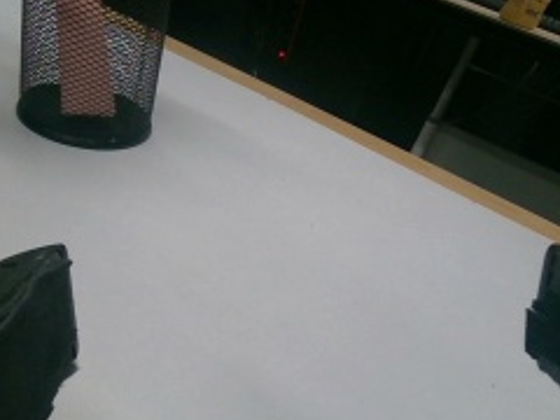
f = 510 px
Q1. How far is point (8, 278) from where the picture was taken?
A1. 7.0 centimeters

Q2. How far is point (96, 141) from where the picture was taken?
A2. 30.0 centimeters

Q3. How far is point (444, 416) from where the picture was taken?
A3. 20.6 centimeters

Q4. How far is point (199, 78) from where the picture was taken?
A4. 46.5 centimeters

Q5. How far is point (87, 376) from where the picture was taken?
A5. 17.0 centimeters

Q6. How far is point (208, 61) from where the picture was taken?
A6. 56.6 centimeters

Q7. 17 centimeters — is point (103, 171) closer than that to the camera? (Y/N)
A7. N

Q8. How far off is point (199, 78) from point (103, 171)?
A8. 20.8 centimeters

